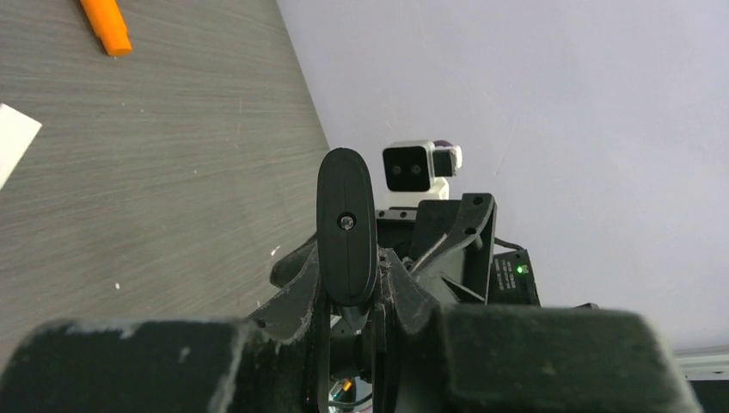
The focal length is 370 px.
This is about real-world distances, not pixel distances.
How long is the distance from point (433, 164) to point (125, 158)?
0.331m

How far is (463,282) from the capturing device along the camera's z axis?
0.821 feet

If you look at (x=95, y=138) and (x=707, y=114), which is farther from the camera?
(x=707, y=114)

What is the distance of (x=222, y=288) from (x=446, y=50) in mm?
594

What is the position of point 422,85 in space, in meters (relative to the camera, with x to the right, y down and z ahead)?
(0.118, -0.248, 0.755)

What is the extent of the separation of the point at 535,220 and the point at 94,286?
0.705m

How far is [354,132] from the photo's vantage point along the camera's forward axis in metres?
0.824

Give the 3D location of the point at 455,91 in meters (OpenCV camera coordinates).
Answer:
(0.180, -0.229, 0.735)

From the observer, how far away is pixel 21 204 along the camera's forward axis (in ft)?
1.017

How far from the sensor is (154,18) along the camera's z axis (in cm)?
49.1

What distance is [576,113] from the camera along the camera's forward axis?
0.669m

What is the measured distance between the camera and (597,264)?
703 mm

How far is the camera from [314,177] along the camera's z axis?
2.384ft

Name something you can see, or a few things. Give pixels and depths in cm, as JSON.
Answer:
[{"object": "remote", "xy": [346, 228], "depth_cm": 9.6}]

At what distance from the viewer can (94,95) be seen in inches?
15.36

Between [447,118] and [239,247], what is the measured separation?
478mm

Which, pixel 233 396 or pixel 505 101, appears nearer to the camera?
pixel 233 396

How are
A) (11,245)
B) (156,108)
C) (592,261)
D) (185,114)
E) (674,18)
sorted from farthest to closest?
(592,261)
(674,18)
(185,114)
(156,108)
(11,245)
